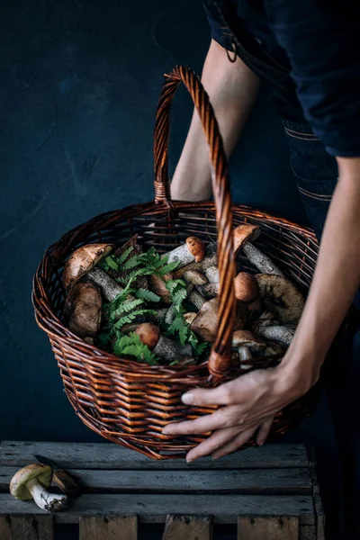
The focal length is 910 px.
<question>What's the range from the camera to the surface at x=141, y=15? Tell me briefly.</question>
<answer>Looks like 139 centimeters.</answer>
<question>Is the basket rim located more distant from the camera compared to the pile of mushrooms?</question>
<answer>Nope.</answer>
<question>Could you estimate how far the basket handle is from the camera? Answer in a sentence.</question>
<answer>I'd say 97 centimeters.</answer>
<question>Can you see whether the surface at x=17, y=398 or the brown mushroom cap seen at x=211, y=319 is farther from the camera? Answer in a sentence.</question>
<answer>The surface at x=17, y=398 is further.</answer>
